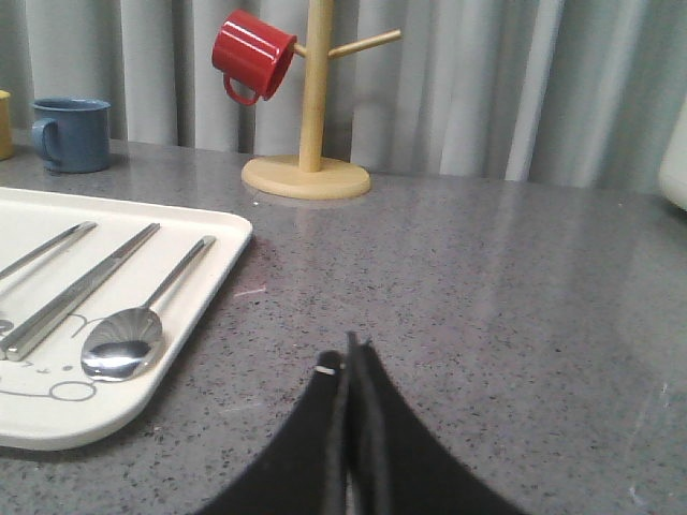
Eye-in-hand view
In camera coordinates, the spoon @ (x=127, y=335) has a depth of 27 centimeters.
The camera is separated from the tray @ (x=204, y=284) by 35 centimeters.
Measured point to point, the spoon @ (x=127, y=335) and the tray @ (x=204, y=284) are 8 centimeters apart.
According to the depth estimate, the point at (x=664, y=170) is 61 centimeters from the camera.
